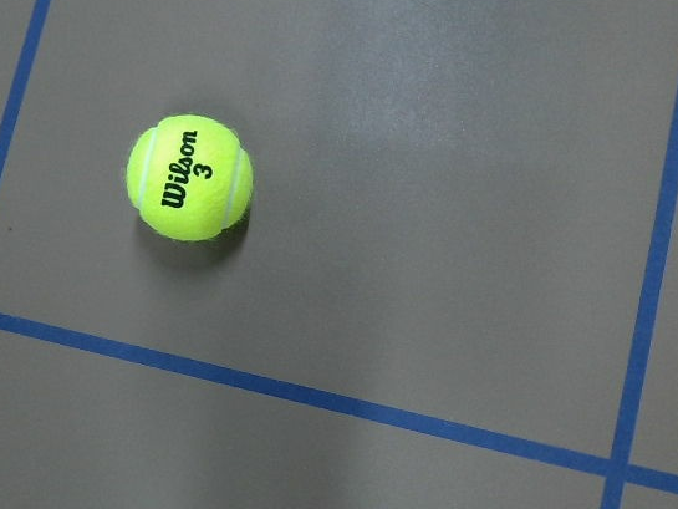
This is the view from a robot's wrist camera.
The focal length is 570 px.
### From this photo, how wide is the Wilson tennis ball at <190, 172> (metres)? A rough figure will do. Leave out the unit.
0.06

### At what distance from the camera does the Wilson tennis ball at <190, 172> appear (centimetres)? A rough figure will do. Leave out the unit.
29

